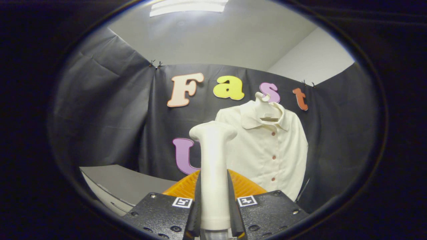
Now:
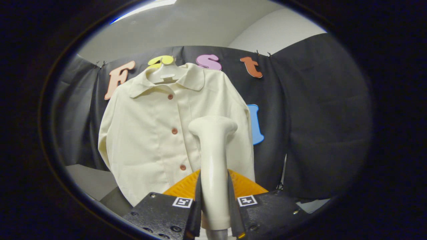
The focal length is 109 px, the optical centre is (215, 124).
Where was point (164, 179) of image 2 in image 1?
hidden
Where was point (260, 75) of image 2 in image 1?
[306, 108]
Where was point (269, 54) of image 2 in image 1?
[312, 84]
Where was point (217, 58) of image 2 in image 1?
[276, 88]
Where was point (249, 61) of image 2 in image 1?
[299, 92]
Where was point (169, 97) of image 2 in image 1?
[272, 134]
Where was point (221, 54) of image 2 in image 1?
[278, 83]
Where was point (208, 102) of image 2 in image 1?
[291, 140]
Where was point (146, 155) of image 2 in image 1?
[254, 173]
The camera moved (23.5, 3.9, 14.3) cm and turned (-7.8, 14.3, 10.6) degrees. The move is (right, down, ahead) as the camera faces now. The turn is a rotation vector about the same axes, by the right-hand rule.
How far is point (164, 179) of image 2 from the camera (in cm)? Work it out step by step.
In image 1: hidden, so can't triangulate
Estimated depth ≈ 20.8 cm
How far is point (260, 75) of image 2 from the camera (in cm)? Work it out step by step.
In image 1: (306, 108)
Lens distortion: too large to triangulate
Estimated depth ≈ 81.5 cm
